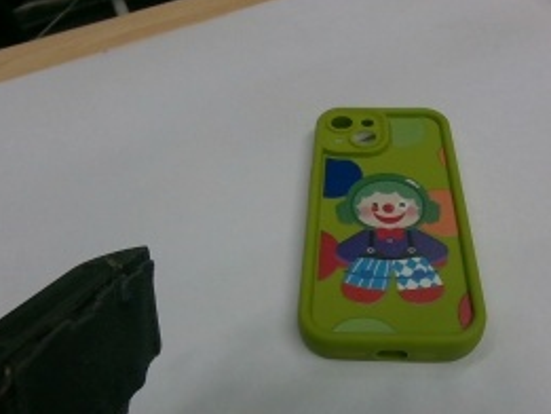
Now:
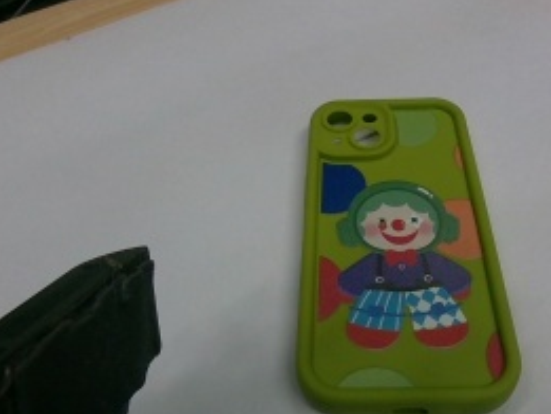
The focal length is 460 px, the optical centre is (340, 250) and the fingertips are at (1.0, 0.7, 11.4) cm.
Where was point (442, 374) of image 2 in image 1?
[420, 324]
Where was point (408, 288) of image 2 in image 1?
[394, 257]
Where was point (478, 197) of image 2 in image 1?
[457, 188]
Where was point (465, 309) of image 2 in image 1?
[442, 274]
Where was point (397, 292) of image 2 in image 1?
[385, 260]
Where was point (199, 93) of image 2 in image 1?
[218, 101]
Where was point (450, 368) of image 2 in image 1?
[427, 319]
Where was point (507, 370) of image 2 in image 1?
[474, 322]
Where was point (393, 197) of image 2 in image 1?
[385, 186]
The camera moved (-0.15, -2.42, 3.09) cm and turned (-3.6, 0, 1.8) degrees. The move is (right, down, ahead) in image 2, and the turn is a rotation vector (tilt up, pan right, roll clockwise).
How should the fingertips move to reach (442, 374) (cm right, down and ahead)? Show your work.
In image 1: (420, 324)
Lens distortion: small
Without the rotation = (420, 324) rotated by (3.6, 0, -1.8) degrees = (421, 292)
Shift in y = 292 - 374 = -82 px
Pixels from centre = 292 - 250 = 42 px
Depth = (focal length × move down - pixels from centre × move ahead) / shift = (460 × (-2.42) - 42 × 3.09) / (-82) = (-1113.2 - 129.78) / (-82) = -1242.98 / (-82) = 15.2 cm
Right of the camera = (x - centre x) × depth / focal length = (442 - 340) × 15.2 / 460 = 3.4 cm
Down from the camera = (y - centre y) × depth / focal length = (374 - 250) × 15.2 / 460 = 4.1 cm
Offset = (right, down, depth) - fingertips = (3.4, 4.1, 15.2) - (1.0, 0.7, 11.4) = (2.4, 3.4, 3.8) cm
If I closed now, would that point be between the fingertips? no
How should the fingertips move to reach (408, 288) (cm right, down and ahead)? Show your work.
In image 1: (394, 257)
Lens distortion: small
Without the rotation = (394, 257) rotated by (3.6, 0, -1.8) degrees = (394, 226)
Shift in y = 226 - 288 = -62 px
Pixels from centre = 226 - 250 = -24 px
Depth = (focal length × move down - pixels from centre × move ahead) / shift = (460 × (-2.42) - (-24) × 3.09) / (-62) = (-1113.2 - (-74.16)) / (-62) = -1039.04 / (-62) = 16.8 cm
Right of the camera = (x - centre x) × depth / focal length = (408 - 340) × 16.8 / 460 = 2.5 cm
Down from the camera = (y - centre y) × depth / focal length = (288 - 250) × 16.8 / 460 = 1.4 cm
Offset = (right, down, depth) - fingertips = (2.5, 1.4, 16.8) - (1.0, 0.7, 11.4) = (1.5, 0.7, 5.4) cm
If I closed now, would that point be between the fingertips? no
